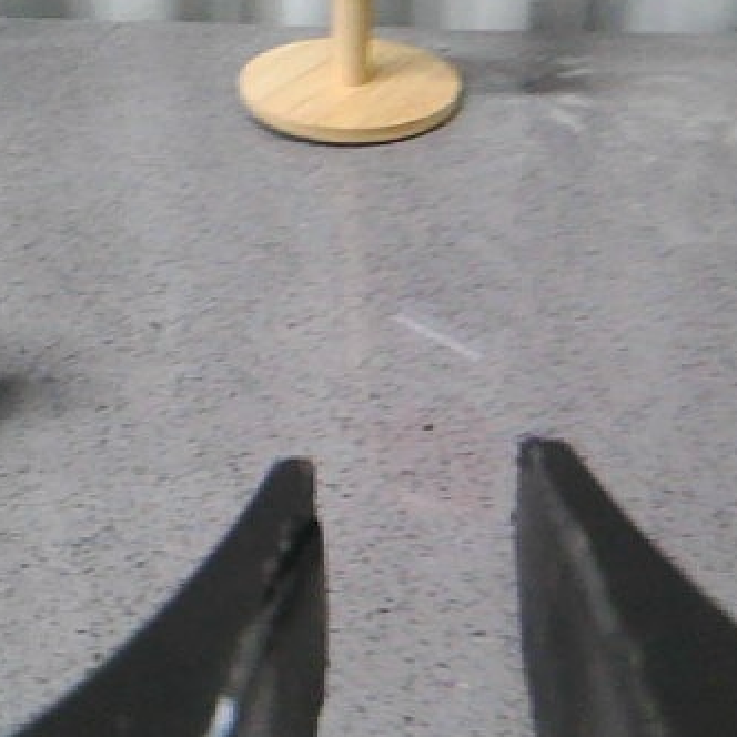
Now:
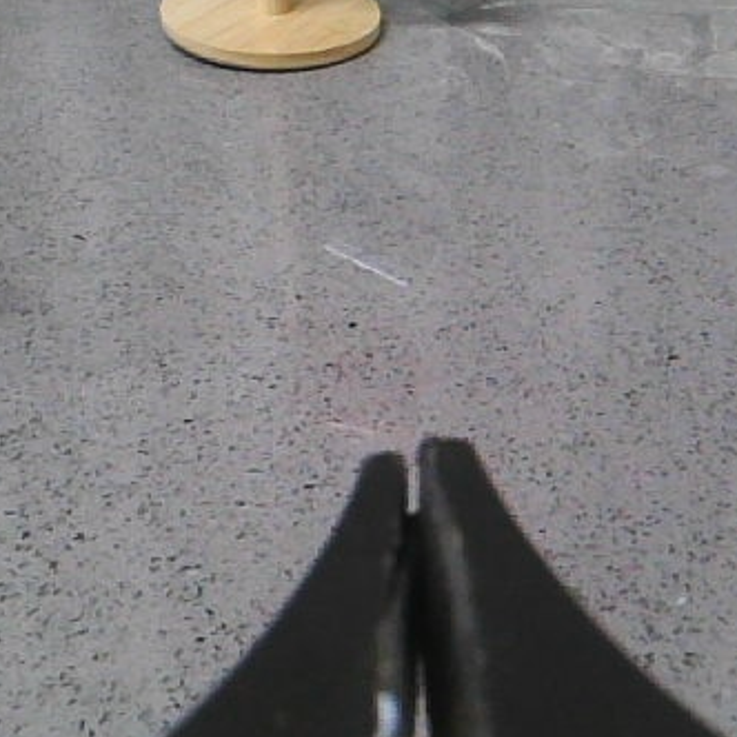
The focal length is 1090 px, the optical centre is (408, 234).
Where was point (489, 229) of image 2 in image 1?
[568, 322]
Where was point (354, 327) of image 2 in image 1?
[429, 430]
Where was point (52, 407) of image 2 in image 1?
[124, 514]
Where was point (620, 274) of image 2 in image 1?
[705, 375]
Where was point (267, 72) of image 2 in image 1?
[344, 146]
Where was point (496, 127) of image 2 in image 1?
[574, 207]
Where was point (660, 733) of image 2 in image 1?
on the gripper
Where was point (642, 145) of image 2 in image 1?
[727, 229]
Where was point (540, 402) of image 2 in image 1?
hidden
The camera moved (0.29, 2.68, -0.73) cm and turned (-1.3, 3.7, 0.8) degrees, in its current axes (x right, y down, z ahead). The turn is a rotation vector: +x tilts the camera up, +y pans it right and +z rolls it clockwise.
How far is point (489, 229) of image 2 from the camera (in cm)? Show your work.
In image 1: (568, 322)
Lens distortion: small
Without the rotation = (568, 322) rotated by (1.3, -3.7, -0.8) degrees = (498, 295)
Disparity in y = 295 - 229 = 66 px
Pixels from centre = 295 - 234 = 61 px
Depth = (focal length * move down - pixels from centre * move ahead) / disparity = (1090 * 2.68 - 61 * (-0.73)) / 66 = (2921.2 - (-44.53)) / 66 = 2965.73 / 66 = 44.9 cm
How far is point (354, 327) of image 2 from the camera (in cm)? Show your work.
In image 1: (429, 430)
Lens distortion: small
Without the rotation = (429, 430) rotated by (1.3, -3.7, -0.8) degrees = (361, 405)
Disparity in y = 405 - 327 = 78 px
Pixels from centre = 405 - 234 = 171 px
Depth = (focal length * move down - pixels from centre * move ahead) / disparity = (1090 * 2.68 - 171 * (-0.73)) / 78 = (2921.2 - (-124.83)) / 78 = 3046.03 / 78 = 39.1 cm
